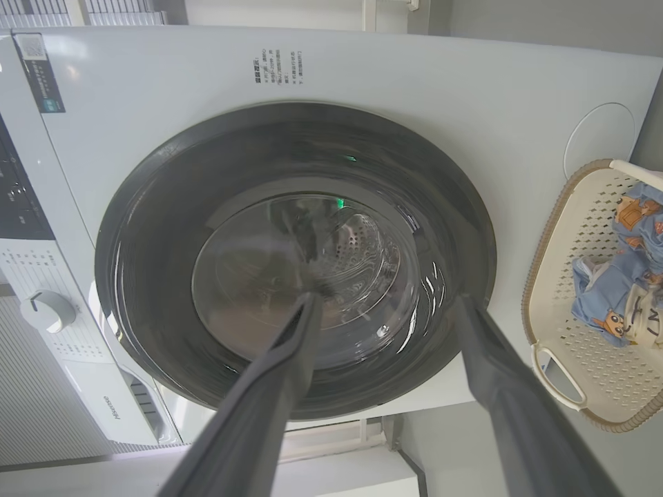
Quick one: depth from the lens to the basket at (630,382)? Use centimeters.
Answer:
45.6 centimeters from the camera.
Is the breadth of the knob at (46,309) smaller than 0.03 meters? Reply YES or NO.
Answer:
NO
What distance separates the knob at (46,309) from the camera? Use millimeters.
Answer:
It's about 398 millimeters away.
